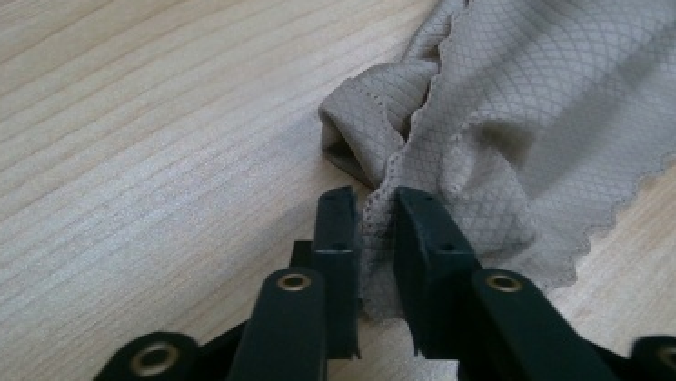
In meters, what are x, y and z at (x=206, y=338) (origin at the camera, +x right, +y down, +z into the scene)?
(-0.034, 0.038, 0.100)

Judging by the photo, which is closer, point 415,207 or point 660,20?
point 415,207

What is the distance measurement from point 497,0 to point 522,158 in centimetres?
6.3

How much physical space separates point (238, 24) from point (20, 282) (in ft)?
0.32

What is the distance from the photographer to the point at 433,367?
10.5 cm

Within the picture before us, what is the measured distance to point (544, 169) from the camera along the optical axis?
0.392 feet

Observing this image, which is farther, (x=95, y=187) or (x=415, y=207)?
(x=95, y=187)

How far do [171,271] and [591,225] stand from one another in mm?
126

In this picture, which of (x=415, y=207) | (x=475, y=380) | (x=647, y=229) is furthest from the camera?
(x=647, y=229)

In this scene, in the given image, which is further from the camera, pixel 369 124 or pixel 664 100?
pixel 664 100

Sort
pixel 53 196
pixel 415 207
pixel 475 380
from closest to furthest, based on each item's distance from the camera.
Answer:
pixel 475 380
pixel 415 207
pixel 53 196

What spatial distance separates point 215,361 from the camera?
62 mm

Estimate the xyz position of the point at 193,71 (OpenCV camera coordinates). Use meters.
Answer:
(-0.046, -0.038, 0.125)

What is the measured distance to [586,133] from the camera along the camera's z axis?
13.3 cm

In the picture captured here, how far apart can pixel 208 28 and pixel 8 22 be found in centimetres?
6.0

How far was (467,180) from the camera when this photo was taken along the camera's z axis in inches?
4.03

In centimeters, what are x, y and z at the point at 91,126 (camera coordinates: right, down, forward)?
(-7.2, -1.9, 11.5)

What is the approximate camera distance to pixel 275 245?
0.363ft

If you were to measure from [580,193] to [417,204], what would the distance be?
2.77 inches

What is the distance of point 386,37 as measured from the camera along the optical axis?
13.9 centimetres

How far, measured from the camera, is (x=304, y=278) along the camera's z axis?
68 mm

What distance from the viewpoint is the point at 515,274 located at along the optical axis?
2.64 inches
